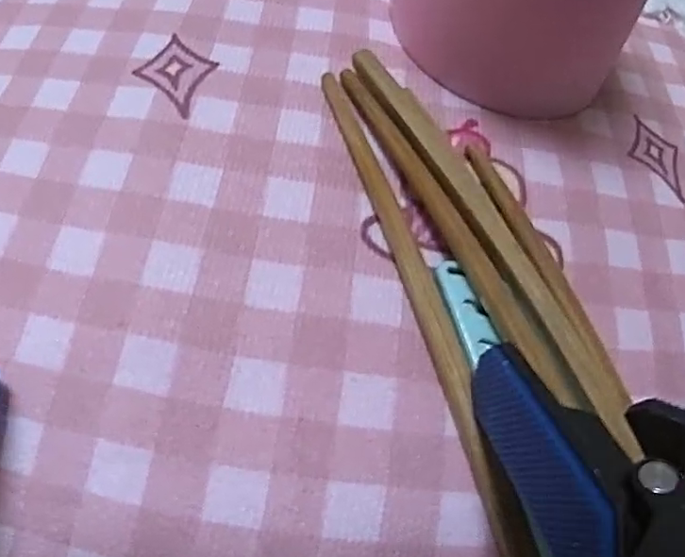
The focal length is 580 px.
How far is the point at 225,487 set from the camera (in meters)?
0.11

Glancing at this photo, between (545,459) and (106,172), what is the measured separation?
122mm

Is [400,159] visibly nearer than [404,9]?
Yes

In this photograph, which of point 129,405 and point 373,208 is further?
point 373,208

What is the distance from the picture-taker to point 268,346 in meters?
0.13

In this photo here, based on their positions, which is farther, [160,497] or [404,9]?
[404,9]

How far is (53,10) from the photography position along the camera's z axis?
16.5 cm

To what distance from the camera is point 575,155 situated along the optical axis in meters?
0.17

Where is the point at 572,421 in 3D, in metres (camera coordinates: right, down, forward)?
(0.040, 0.025, 0.092)

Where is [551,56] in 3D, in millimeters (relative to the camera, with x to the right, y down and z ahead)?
(62, -60, 150)

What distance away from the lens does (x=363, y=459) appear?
0.392 ft

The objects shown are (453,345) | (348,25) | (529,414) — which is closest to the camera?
(529,414)

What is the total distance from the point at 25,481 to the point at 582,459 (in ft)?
0.34

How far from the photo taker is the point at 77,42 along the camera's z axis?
6.28 inches

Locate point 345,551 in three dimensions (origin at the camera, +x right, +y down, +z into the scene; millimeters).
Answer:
(3, 56, 110)

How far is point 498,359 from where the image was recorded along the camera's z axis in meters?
0.11

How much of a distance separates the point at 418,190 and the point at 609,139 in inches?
3.12

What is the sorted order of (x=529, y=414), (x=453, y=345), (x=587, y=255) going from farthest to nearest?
(x=587, y=255)
(x=453, y=345)
(x=529, y=414)

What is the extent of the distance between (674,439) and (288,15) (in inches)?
6.61

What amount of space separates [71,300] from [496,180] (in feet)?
0.37

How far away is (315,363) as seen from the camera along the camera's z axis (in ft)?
0.42

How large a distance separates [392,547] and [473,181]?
0.09 m

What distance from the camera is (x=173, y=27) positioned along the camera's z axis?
168 millimetres
